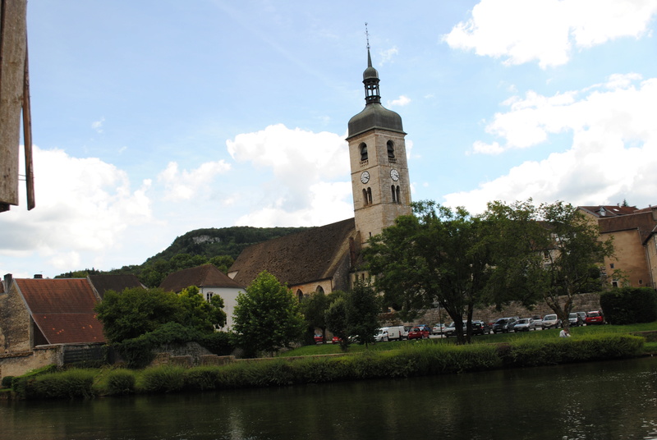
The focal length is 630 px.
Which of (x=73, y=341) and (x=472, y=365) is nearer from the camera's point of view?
(x=472, y=365)

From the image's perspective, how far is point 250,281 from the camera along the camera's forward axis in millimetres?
79375

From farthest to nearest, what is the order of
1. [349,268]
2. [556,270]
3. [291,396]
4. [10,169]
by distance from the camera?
[349,268]
[556,270]
[291,396]
[10,169]

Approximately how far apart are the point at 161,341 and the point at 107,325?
5.10 meters

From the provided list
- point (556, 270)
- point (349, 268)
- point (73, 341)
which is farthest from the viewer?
point (349, 268)

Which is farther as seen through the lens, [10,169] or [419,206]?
[419,206]

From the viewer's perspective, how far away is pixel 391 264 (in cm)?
4441

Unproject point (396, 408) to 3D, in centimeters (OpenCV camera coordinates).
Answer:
(221, 614, 2056)

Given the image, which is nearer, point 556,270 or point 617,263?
point 556,270

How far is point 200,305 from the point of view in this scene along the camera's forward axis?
169 ft

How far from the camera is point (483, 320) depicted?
57.3m

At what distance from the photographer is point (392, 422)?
17672mm

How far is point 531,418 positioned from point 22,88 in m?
14.6

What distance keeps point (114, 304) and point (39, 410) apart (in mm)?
13475

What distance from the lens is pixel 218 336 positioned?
149 ft

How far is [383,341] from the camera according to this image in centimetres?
5100

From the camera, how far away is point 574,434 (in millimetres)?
13680

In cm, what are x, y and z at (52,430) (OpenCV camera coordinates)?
(-972, 741, 2220)

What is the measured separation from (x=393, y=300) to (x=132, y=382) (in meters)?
19.2

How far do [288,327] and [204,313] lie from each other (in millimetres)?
9454

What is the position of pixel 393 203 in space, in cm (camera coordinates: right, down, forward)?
(735, -190, 7112)

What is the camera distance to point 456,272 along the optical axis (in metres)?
44.2

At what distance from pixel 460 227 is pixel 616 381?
911 inches
